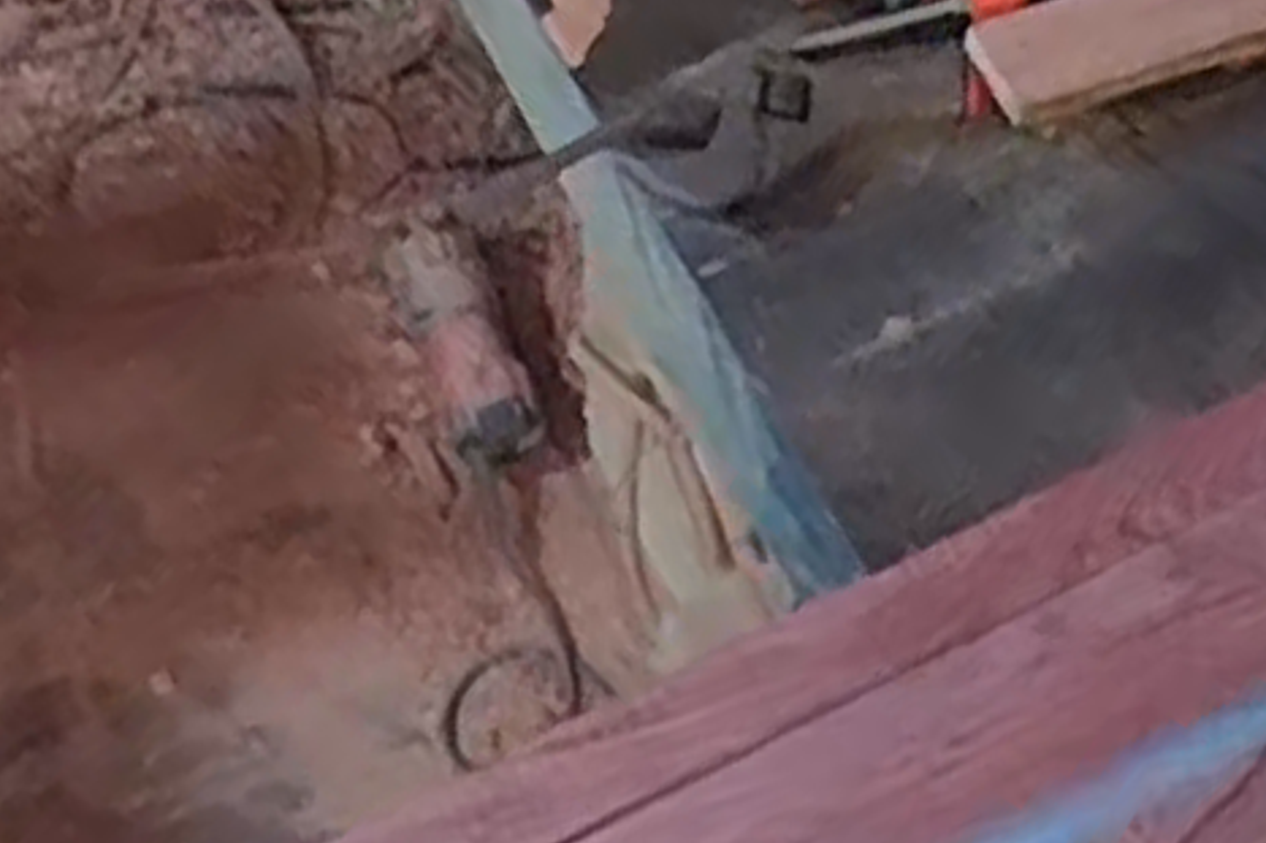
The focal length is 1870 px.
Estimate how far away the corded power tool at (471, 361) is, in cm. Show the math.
Edge pixels: (416, 227), (513, 462)
Real span across the line of sight ≈ 20.0 cm
Span in the image = sqrt((513 - 416)^2 + (462 - 227)^2) = 254 px
Distance = focal length * real span / span in the image = 1870 * 20.0 / 254 = 147.2 cm
